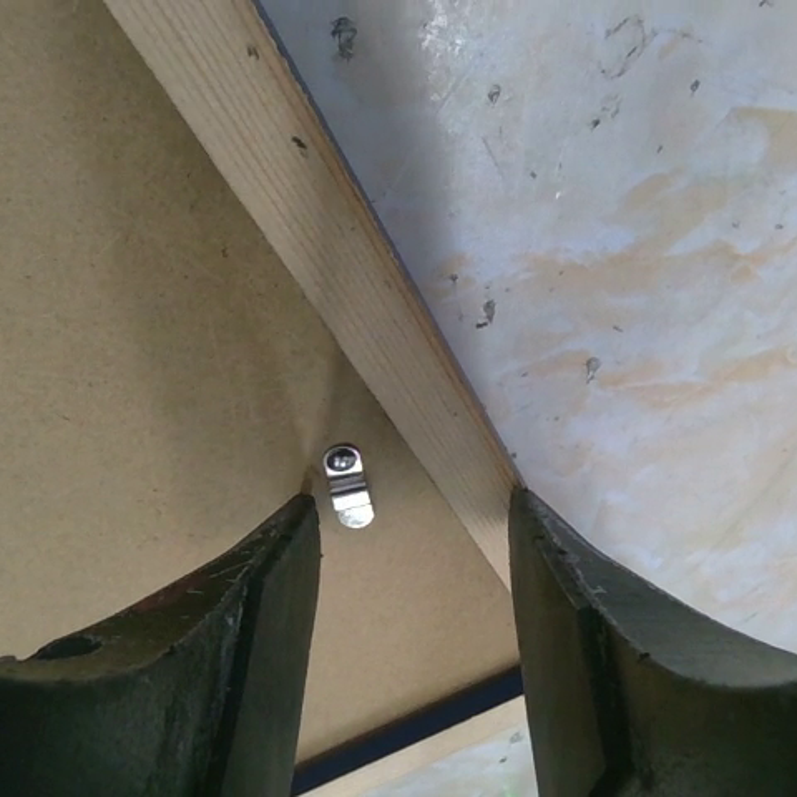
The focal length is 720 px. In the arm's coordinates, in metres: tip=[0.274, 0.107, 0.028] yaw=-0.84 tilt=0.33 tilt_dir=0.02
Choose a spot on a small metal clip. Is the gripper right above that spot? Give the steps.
Small metal clip: at (351, 497)
Spot straight below the gripper: (406, 480)
Offset right in the image: about -0.012 m
Offset up in the image: about 0.000 m
Image right, in the arm's axes = (cos(yaw), sin(yaw)) = (cos(-0.84), sin(-0.84)) = (0.667, -0.745)
Image up, in the arm's axes = (-sin(yaw), cos(yaw)) = (0.745, 0.667)
Move = offset right * image right + offset up * image up = -0.012 * (0.667, -0.745) + 0.000 * (0.745, 0.667) = (-0.008, 0.009) m
Goal = tip + move = (0.274, 0.107) + (-0.008, 0.009) = (0.266, 0.116) m
Distance to move = sqrt((-0.008)^2 + 0.009^2) = 0.012 m
Lined up (within 0.02 m)? 0.012 < 0.02, so yes
